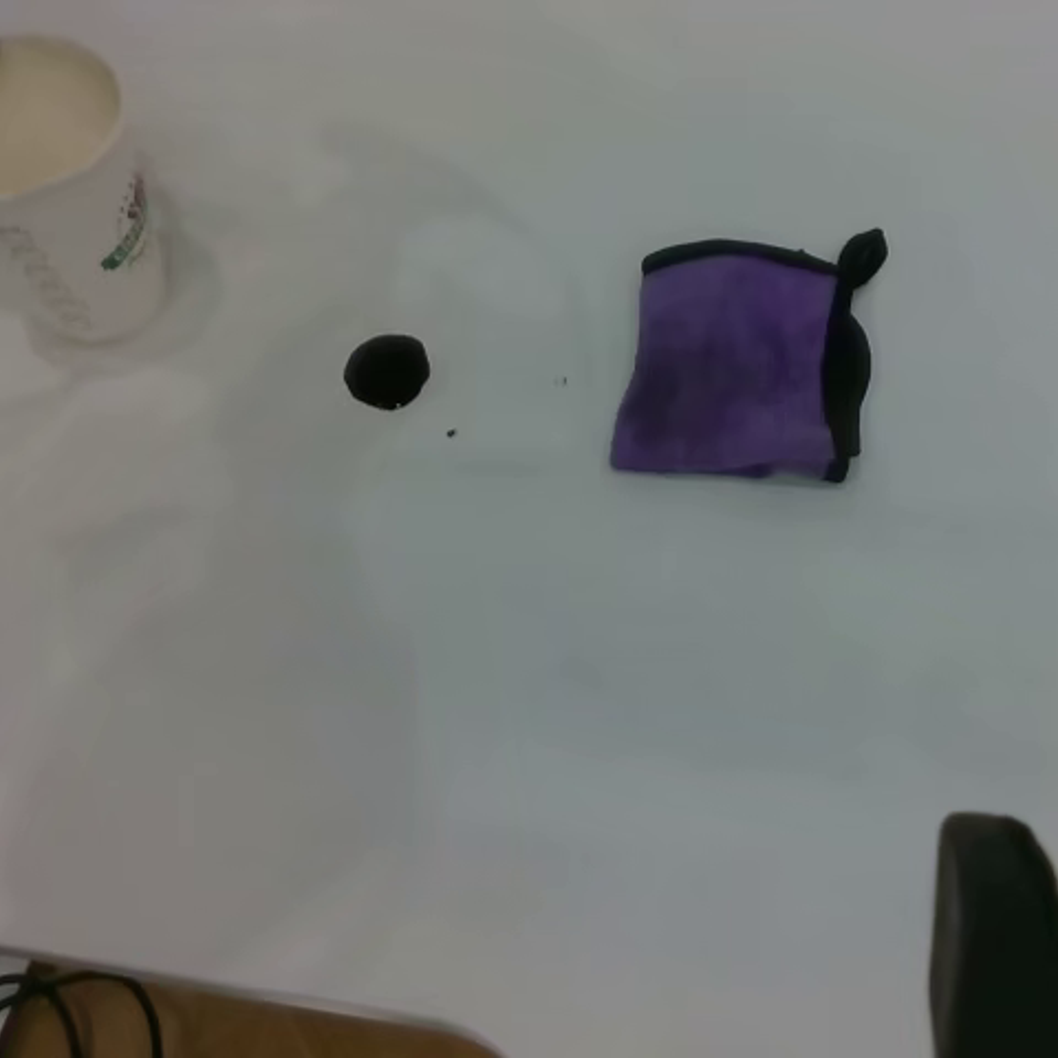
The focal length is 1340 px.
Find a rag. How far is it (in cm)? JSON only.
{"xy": [732, 395], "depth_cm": 57.8}
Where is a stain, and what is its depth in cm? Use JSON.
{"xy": [386, 371], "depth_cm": 61.0}
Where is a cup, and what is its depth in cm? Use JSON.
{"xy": [62, 208], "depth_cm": 53.6}
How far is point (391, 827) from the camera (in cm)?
49.9
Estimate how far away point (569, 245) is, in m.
0.645
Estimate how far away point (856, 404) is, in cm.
57.8
